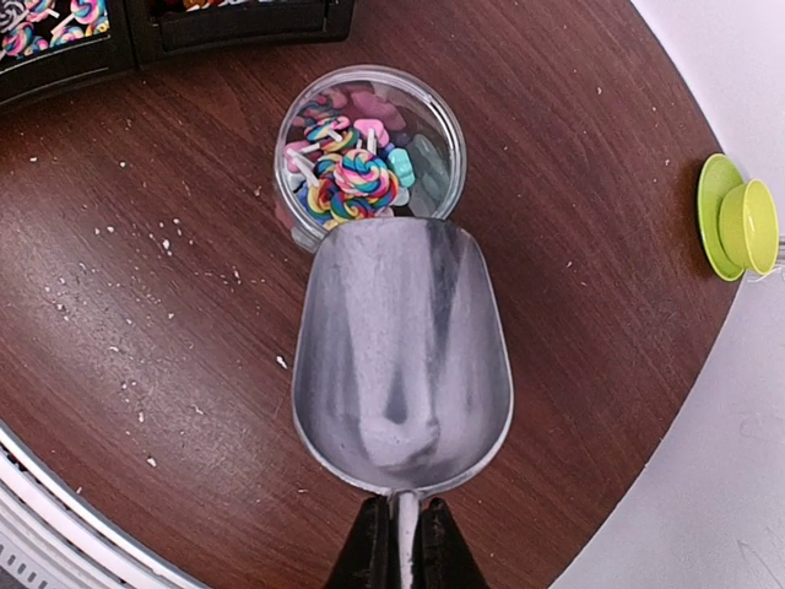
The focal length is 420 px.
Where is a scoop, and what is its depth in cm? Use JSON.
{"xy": [401, 389], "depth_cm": 10.2}
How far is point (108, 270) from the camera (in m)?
0.216
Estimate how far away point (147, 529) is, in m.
0.226
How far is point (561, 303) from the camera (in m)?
0.321
